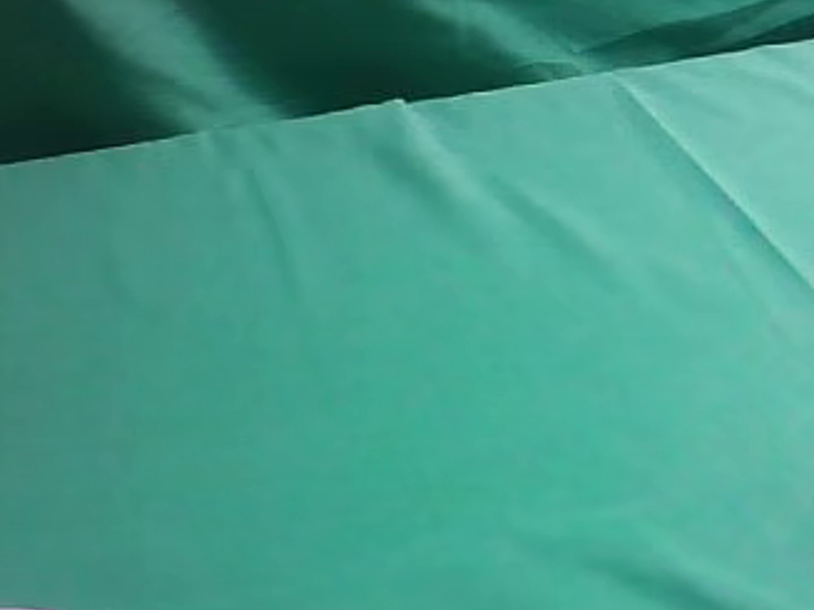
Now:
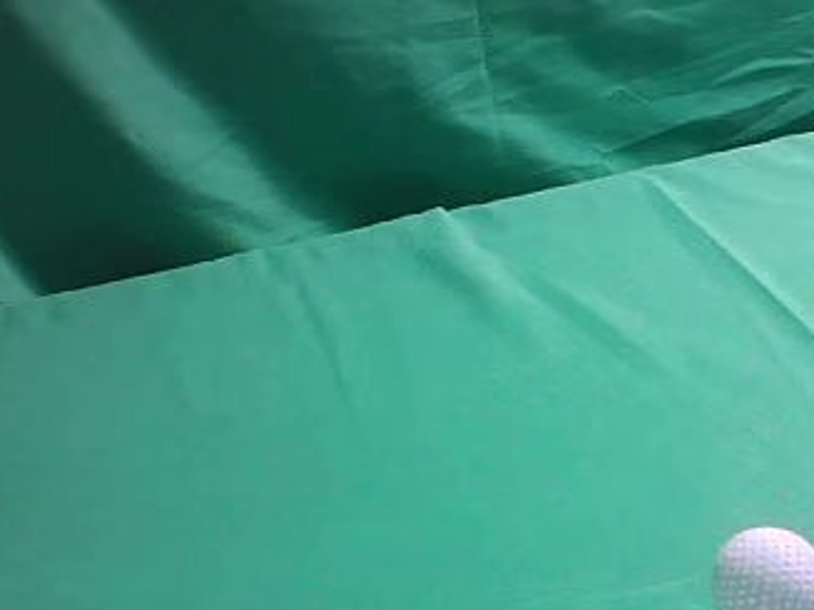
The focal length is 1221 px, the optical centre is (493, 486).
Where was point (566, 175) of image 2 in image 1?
[534, 72]
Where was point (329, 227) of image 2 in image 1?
[282, 113]
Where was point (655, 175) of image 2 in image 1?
[627, 79]
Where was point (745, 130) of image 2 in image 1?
[722, 37]
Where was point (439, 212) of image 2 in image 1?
[398, 104]
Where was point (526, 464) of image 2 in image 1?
[480, 375]
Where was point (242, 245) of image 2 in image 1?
[188, 126]
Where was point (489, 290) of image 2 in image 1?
[448, 190]
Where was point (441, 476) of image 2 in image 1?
[391, 384]
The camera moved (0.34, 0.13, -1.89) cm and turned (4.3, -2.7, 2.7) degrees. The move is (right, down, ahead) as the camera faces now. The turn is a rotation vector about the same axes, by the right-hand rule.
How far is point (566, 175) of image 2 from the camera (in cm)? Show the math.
Match in image 1: (534, 72)
Lens distortion: small
Without the rotation = (534, 72) rotated by (-4.3, 2.7, -2.7) degrees = (573, 168)
Shift in x = 573 - 566 = 7 px, too small to triangulate
Depth by eye ~ 79.9 cm
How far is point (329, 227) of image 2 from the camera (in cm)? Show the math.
Match in image 1: (282, 113)
Lens distortion: small
Without the rotation = (282, 113) rotated by (-4.3, 2.7, -2.7) degrees = (330, 222)
Shift in y = 222 - 227 = -5 px, too small to triangulate
Depth by eye ~ 76.9 cm
